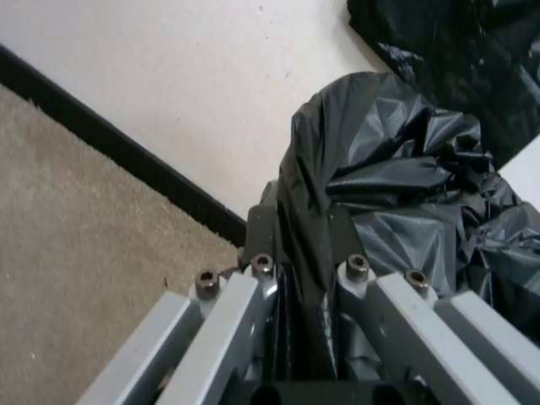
Looking at this photo, what's the depth of pixel (446, 95)?
Answer:
38.8 cm
Which lies at the greater depth: pixel (280, 97) or pixel (400, 179)?
Answer:
Pixel (280, 97)
Does pixel (182, 166) or pixel (180, 37) sit farther from the camera?
Answer:
Pixel (182, 166)
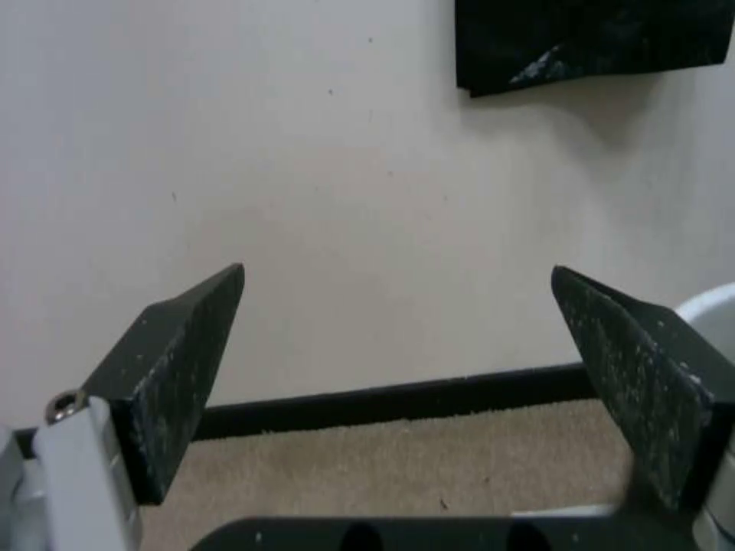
Looking at this photo, what's the depth of pixel (111, 84)?
Answer:
52.1 cm
Which lies at the greater depth: pixel (214, 72) or pixel (662, 26)?
Answer:
Pixel (214, 72)
Does pixel (642, 121) or pixel (367, 352) sit farther from the camera?
Answer:
Pixel (367, 352)
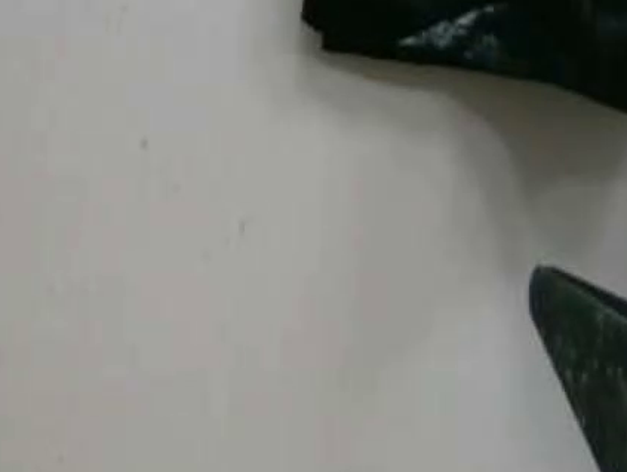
Looking at this photo, what's the depth of pixel (18, 161)?
Answer:
48.2 cm
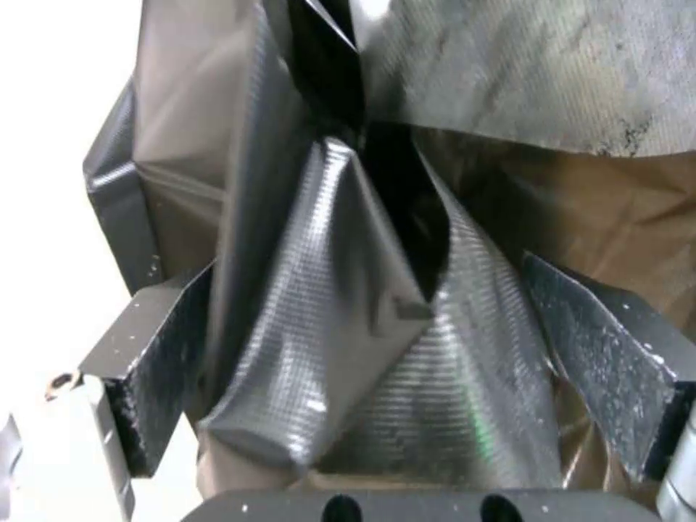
Looking at this photo, what's the depth of pixel (54, 184)?
Answer:
15.6 cm
